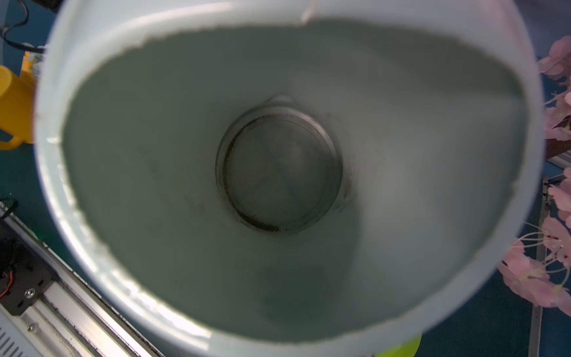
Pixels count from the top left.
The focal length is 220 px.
Depth reading at the surface at column 75, row 311?
(a) 4 inches (b) 14 inches (c) 8 inches
(b) 14 inches
Depth reading at the surface at column 475, row 330?
(a) 16 inches (b) 8 inches (c) 33 inches (d) 4 inches
(a) 16 inches
Depth reading at the surface at column 395, row 355?
(a) 15 inches (b) 22 inches (c) 33 inches (d) 10 inches
(a) 15 inches
Depth reading at the surface at column 39, row 350?
(a) 7 inches (b) 2 inches (c) 13 inches (d) 4 inches
(c) 13 inches
Depth reading at the surface at column 35, row 232?
(a) 16 inches (b) 34 inches (c) 74 inches
(a) 16 inches
Depth reading at the surface at column 24, row 353?
(a) 6 inches (b) 13 inches (c) 60 inches (d) 28 inches
(b) 13 inches
Range to the surface at column 458, row 350?
(a) 16 inches (b) 28 inches
(a) 16 inches
